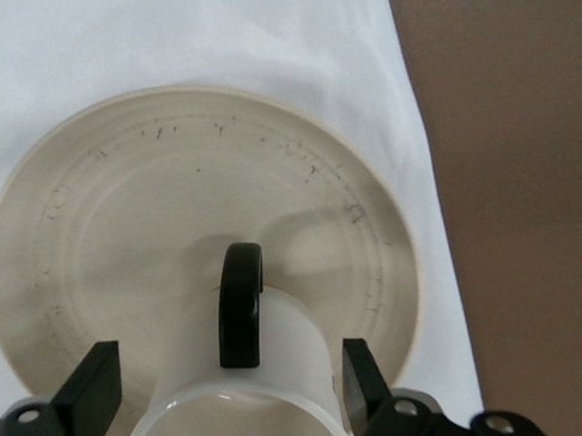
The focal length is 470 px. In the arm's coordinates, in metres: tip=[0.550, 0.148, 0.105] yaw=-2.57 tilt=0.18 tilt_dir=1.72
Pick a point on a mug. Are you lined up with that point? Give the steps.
Mug: at (296, 358)
Spot straight below the gripper: (236, 328)
Error right in the picture ≈ 0.023 m
Error up in the picture ≈ -0.025 m
Picture right, in the arm's axes = (cos(yaw), sin(yaw)) = (cos(-2.57), sin(-2.57)) = (-0.841, -0.541)
Picture up, in the arm's axes = (-sin(yaw), cos(yaw)) = (0.541, -0.841)
Move = error right · picture right + error up · picture up = 0.023 · (-0.841, -0.541) + (-0.025) · (0.541, -0.841) = (-0.033, 0.009) m
New position = tip + move = (0.550, 0.148) + (-0.033, 0.009) = (0.517, 0.157) m
Distance to move = √((-0.033)² + 0.009²) = 0.034 m
Lined up (within 0.02 m)? 0.034 ≥ 0.02, so no
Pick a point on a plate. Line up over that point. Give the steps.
Plate: at (115, 209)
Spot straight below the gripper: (236, 328)
Error right in the picture ≈ -0.071 m
Error up in the picture ≈ 0.024 m
Picture right, in the arm's axes = (cos(yaw), sin(yaw)) = (cos(-2.57), sin(-2.57)) = (-0.841, -0.541)
Picture up, in the arm's axes = (-sin(yaw), cos(yaw)) = (0.541, -0.841)
Move = error right · picture right + error up · picture up = -0.071 · (-0.841, -0.541) + 0.024 · (0.541, -0.841) = (0.073, 0.018) m
New position = tip + move = (0.550, 0.148) + (0.073, 0.018) = (0.623, 0.166) m
Distance to move = √(0.073² + 0.018²) = 0.075 m
Lined up before moving (within 0.02 m)? 0.075 ≥ 0.02, so no
